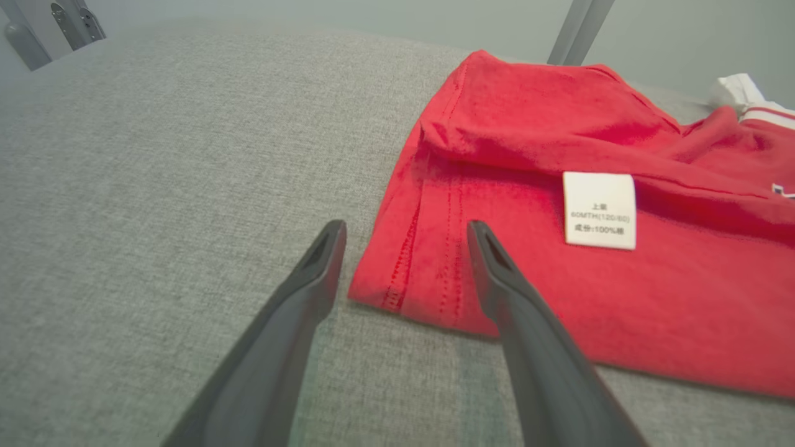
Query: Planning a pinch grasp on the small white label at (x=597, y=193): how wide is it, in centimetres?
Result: Around 2.9 cm across.
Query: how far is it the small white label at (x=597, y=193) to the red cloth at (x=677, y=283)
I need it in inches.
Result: Roughly 1.7 in.
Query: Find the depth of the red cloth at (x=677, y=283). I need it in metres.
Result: It's about 0.110 m away.
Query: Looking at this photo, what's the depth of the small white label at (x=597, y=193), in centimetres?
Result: 12.4 cm or so.
